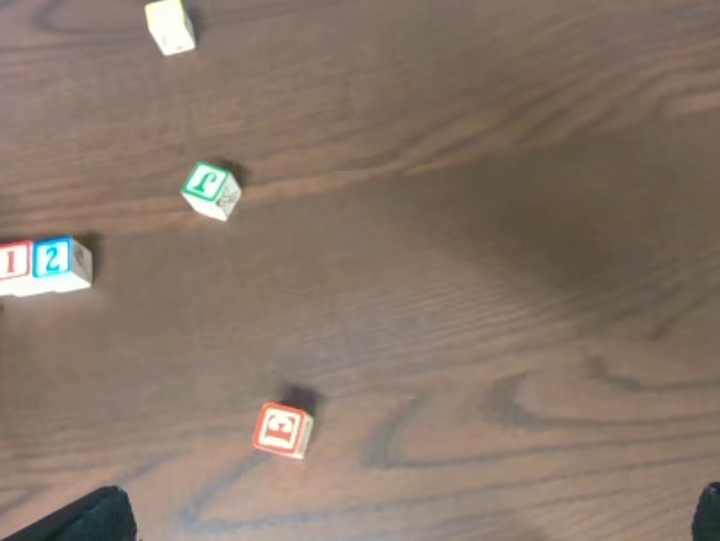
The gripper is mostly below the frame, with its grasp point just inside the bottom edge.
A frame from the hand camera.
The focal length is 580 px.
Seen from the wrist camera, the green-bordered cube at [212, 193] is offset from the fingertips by 15.1 cm left.
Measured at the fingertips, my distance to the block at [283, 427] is 30.7 cm.
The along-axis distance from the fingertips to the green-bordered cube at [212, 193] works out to 36.6 cm.
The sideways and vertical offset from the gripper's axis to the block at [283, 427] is 8.5 cm left and 15.7 cm down.
